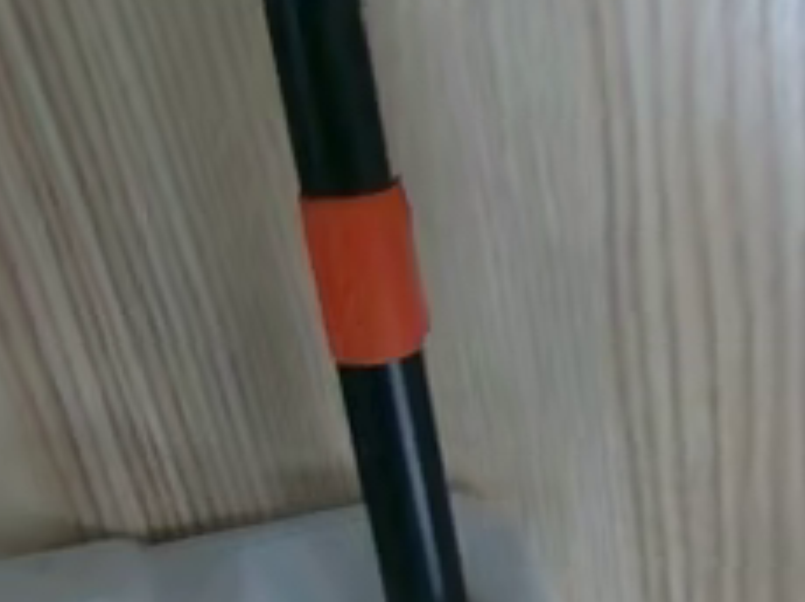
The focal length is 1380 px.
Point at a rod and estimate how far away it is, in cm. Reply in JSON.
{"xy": [404, 439], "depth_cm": 17.6}
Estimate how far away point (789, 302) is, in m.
0.212
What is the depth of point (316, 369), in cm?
20.1
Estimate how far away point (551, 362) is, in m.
0.209
